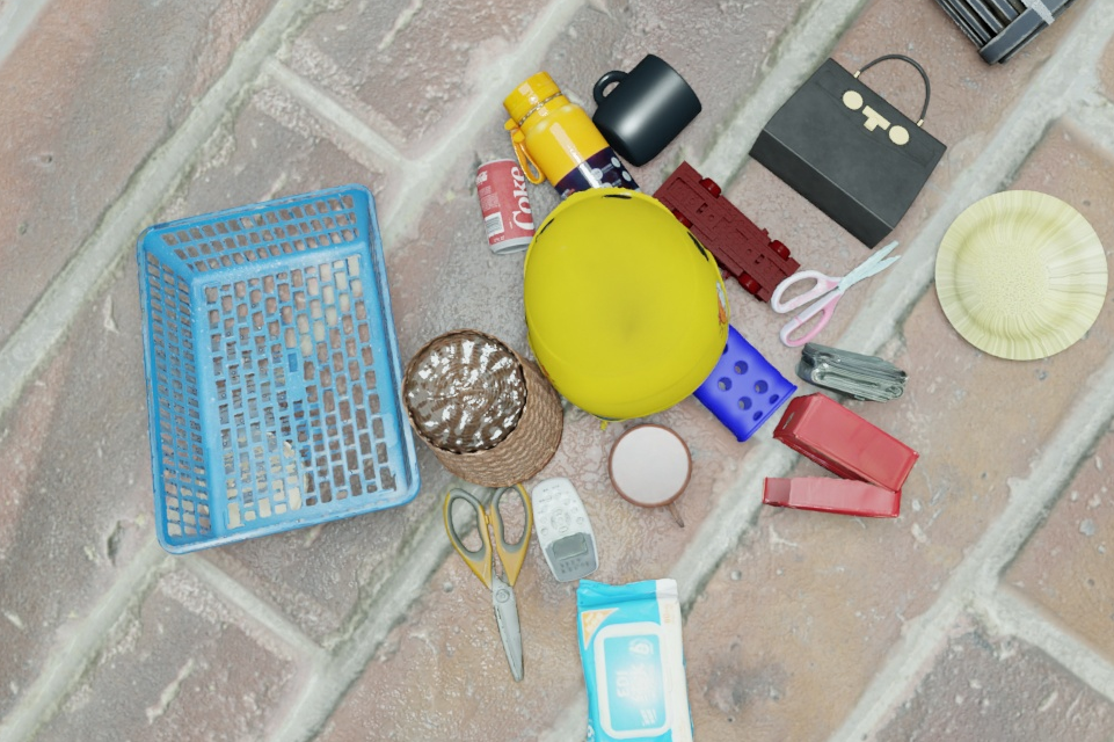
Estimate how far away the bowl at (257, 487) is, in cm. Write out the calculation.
Opposite edges: (269, 433), (268, 522)
Actual size ≈ 9.7 cm
Apparent size = √((269 − 268)² + (522 − 433)²) = 89 px
Focal length ≈ 1060 px
Depth = focal length × actual size / apparent size = 1060 × 9.7 / 89 = 115.5 cm
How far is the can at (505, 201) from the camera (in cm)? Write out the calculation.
Opposite edges: (496, 159), (515, 251)
Actual size ≈ 10.4 cm
Apparent size = √((515 − 496)² + (251 − 159)²) = 94 px
Depth = focal length × actual size / apparent size = 1060 × 10.4 / 94 = 117.3 cm
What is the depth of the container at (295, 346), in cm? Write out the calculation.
Opposite edges: (241, 205), (295, 528)
Actual size ≈ 34.2 cm
Apparent size = √((295 − 241)² + (528 − 205)²) = 327 px
Depth = focal length × actual size / apparent size = 1060 × 34.2 / 327 = 110.9 cm
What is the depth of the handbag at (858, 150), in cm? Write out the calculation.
Opposite edges: (917, 63), (809, 202)
Actual size ≈ 19.6 cm
Apparent size = √((917 − 809)² + (202 − 63)²) = 176 px
Depth = focal length × actual size / apparent size = 1060 × 19.6 / 176 = 118.0 cm
